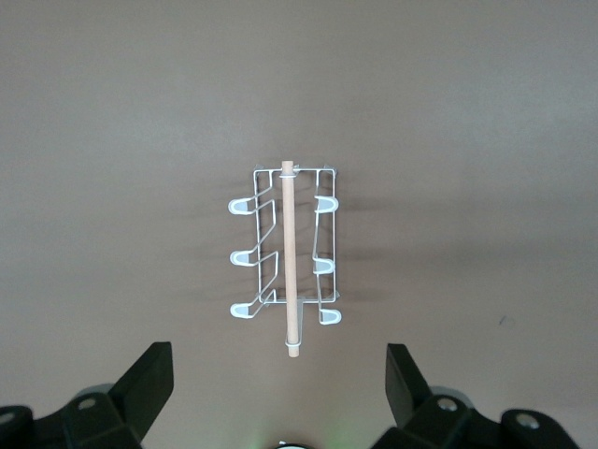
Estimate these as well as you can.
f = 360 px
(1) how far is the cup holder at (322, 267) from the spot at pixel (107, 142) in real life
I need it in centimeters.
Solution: As the crow flies, the spot at pixel (107, 142) to the cup holder at (322, 267) is 42.6 centimeters.
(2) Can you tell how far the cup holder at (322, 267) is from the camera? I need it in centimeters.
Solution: Relative to the camera, the cup holder at (322, 267) sits at a depth of 46.4 centimeters.
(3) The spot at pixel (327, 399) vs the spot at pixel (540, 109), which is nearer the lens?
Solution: Weighing the spot at pixel (327, 399) against the spot at pixel (540, 109) for camera distance, the nearer is the spot at pixel (540, 109).
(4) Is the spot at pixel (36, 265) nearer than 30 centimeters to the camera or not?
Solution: no
